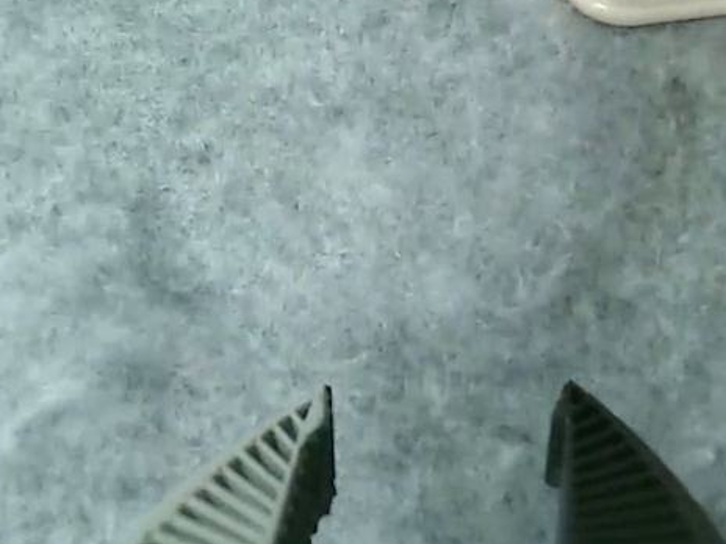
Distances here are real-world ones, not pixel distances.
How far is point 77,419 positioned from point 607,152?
13.5 cm

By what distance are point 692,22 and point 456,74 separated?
0.058m

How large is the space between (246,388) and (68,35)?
10.1 centimetres

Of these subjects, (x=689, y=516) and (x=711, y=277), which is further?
(x=711, y=277)

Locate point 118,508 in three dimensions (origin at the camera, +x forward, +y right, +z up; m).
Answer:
(0.156, -0.053, -0.051)

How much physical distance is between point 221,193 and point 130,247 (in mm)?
25

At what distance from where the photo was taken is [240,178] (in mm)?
171

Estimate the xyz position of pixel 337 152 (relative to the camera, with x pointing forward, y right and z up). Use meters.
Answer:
(0.170, -0.006, 0.028)

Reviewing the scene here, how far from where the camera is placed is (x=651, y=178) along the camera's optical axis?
6.28 inches

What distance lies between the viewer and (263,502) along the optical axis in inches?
3.74

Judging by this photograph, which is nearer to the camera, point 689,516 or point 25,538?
point 689,516

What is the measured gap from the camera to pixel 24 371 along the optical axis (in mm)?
166

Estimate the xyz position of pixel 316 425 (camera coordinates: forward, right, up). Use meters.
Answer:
(0.114, -0.007, -0.025)

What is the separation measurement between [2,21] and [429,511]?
6.34 inches

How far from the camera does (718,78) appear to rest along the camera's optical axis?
0.163m

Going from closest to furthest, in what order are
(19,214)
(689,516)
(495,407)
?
(689,516) < (495,407) < (19,214)

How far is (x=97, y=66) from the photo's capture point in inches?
7.17

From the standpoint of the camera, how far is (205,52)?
0.590 feet

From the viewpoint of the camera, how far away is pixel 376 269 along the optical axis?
0.531 feet

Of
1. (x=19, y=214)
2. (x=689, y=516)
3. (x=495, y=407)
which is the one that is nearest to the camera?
(x=689, y=516)

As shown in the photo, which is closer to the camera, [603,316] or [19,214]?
[603,316]

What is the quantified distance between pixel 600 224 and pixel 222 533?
10.9cm

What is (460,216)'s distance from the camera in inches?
6.40
